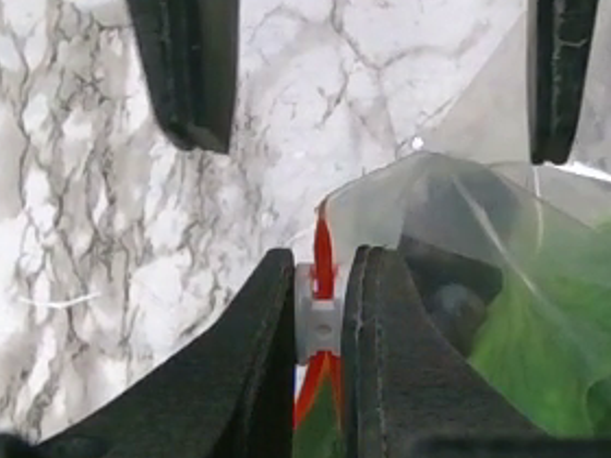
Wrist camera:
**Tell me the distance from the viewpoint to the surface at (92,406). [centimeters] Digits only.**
41.7

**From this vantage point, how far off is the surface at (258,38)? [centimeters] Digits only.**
45.7

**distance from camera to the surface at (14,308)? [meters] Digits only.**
0.443

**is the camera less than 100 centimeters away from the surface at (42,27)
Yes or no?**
yes

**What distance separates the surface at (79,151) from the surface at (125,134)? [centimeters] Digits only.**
2.4

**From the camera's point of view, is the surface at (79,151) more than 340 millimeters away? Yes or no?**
yes

